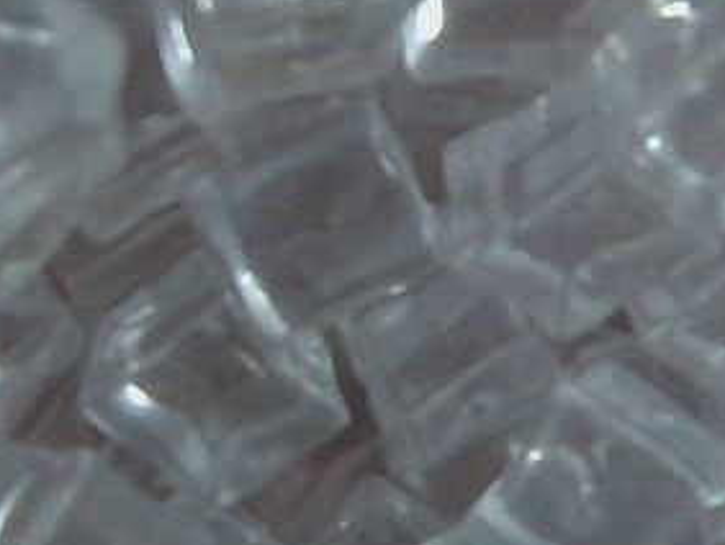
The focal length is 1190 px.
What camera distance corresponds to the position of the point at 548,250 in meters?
0.139

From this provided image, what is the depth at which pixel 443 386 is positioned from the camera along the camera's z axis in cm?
14.9

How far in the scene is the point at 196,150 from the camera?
0.127 meters

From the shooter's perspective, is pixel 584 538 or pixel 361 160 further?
pixel 584 538

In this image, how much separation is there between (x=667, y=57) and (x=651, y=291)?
0.030 m

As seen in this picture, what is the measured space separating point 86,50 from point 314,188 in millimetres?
36

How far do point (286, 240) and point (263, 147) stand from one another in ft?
0.040

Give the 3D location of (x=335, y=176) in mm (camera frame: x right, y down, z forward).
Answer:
(-3, -11, 132)

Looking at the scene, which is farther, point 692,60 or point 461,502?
point 461,502

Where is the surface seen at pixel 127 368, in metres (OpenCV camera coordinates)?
(-0.027, 0.011, 0.142)

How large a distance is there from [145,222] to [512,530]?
61 millimetres

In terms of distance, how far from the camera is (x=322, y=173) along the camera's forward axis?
131 millimetres

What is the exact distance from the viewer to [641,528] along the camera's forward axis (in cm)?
15.3

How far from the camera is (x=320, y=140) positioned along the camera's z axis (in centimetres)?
12.8

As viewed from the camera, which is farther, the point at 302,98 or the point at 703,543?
the point at 703,543

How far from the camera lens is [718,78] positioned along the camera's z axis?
12.9 cm

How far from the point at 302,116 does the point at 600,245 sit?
3.8cm

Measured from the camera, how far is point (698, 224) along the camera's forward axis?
0.136 metres

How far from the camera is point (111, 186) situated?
0.416 ft

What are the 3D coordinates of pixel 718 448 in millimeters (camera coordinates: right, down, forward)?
(46, 23, 149)
